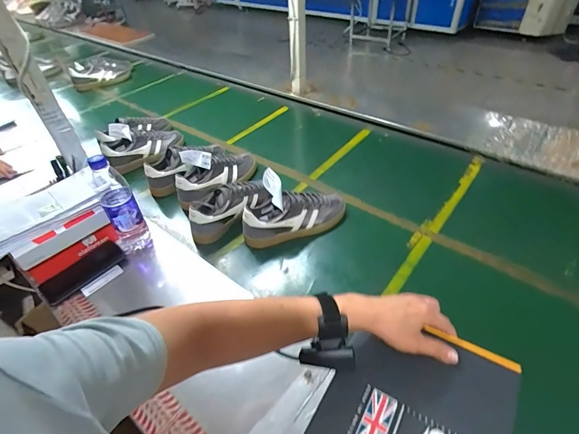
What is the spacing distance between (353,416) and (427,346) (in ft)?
0.43

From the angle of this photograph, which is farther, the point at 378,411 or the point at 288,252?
the point at 288,252

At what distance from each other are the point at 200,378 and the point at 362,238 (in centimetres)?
47.0

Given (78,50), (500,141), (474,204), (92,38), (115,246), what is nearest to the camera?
(115,246)

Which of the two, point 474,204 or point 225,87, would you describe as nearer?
point 474,204

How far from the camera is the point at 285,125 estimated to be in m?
1.22

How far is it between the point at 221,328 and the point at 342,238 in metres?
0.49

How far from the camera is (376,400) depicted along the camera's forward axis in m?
0.41

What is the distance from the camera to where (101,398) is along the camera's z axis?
0.24m

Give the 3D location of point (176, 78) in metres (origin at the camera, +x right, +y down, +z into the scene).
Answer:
(-0.527, -0.644, 1.560)

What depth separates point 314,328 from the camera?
0.40 m

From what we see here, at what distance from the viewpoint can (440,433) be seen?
37.8 cm

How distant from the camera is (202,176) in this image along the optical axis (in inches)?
34.93

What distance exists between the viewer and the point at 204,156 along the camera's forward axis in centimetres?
86.3

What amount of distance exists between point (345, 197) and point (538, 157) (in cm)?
56.4

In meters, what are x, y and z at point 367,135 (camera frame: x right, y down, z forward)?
(0.257, -0.270, 1.107)

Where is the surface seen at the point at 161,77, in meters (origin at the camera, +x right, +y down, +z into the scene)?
(-0.601, -0.655, 1.568)

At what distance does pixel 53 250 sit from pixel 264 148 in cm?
75.7

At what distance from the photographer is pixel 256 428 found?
493 mm

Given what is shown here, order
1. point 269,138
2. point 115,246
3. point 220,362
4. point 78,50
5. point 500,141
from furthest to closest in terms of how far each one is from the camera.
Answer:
point 78,50 > point 269,138 > point 500,141 > point 115,246 > point 220,362

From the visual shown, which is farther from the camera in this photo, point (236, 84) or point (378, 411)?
point (236, 84)

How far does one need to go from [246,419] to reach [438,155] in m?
0.88

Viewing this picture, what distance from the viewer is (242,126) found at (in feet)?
4.54
